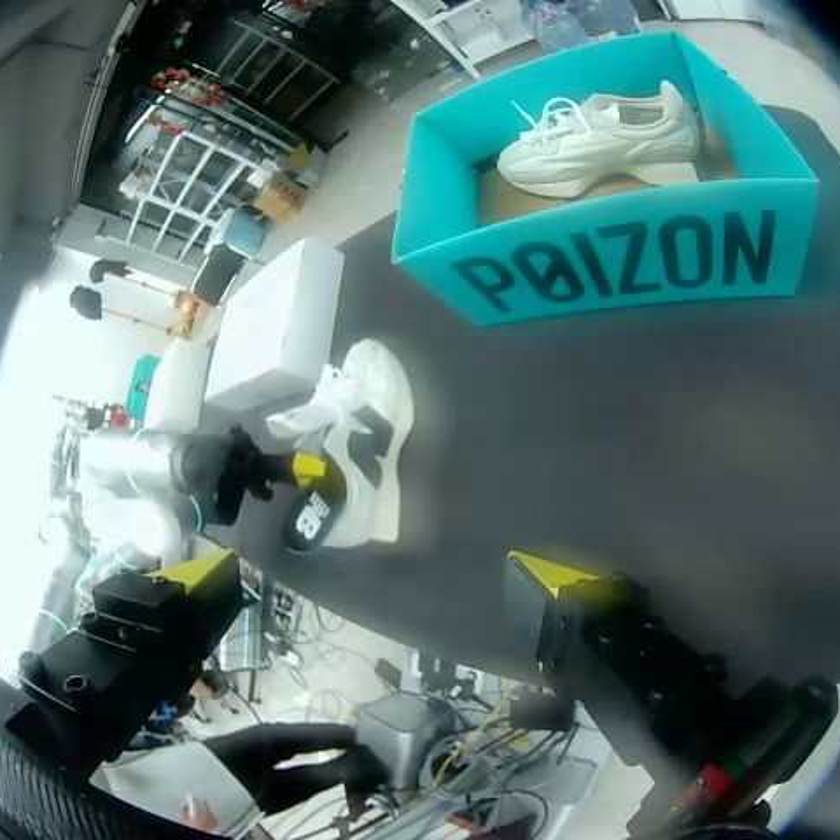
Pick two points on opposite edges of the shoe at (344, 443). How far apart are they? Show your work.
Real size ≈ 23.2 cm
Opposite edges: (332, 368), (361, 543)
Size in pixels = √((361 − 332)² + (543 − 368)²) = 177 px
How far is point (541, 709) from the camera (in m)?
0.733
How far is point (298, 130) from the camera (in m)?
2.738
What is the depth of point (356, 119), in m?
2.714
